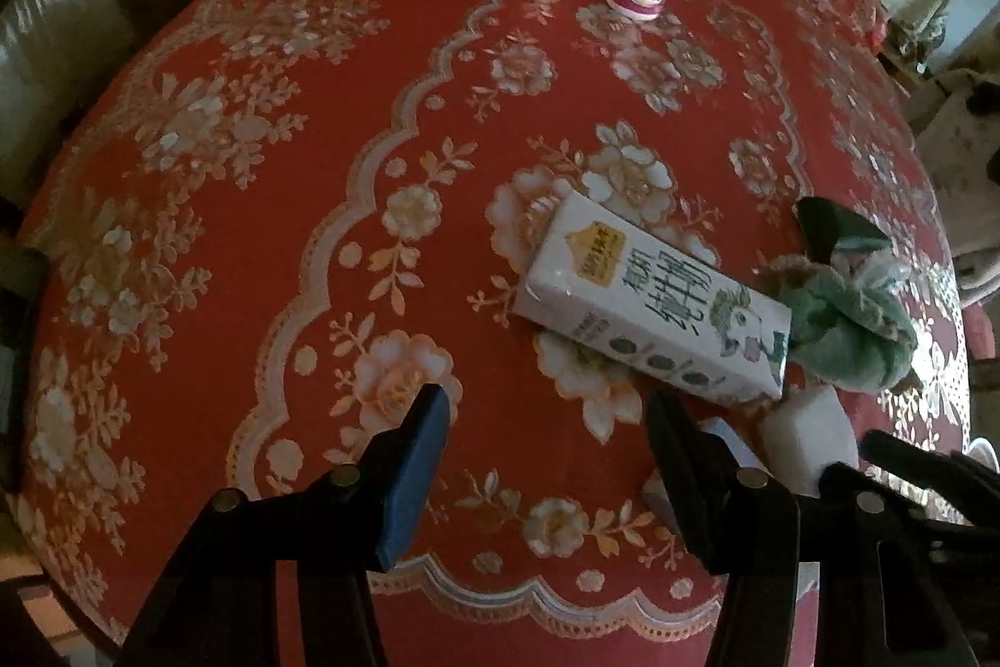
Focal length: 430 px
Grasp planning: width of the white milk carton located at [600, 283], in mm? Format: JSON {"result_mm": 51}
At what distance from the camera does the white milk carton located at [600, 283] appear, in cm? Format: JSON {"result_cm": 15.6}
